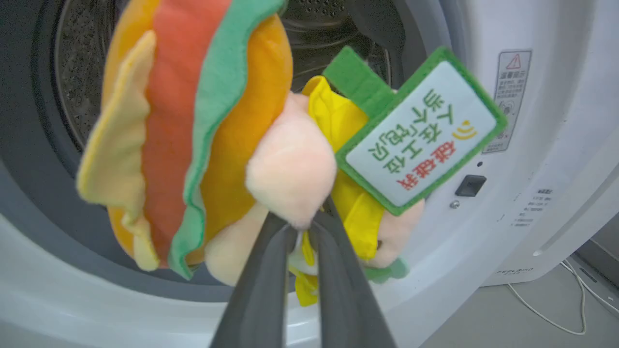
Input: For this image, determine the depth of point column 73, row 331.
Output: 0.221 m from the camera.
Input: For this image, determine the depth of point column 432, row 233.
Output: 0.245 m from the camera.
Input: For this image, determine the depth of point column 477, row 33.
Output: 0.144 m from the camera.
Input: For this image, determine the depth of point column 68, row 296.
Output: 0.216 m from the camera.
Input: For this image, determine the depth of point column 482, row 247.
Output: 0.237 m from the camera.
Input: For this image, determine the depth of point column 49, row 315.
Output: 0.211 m from the camera.
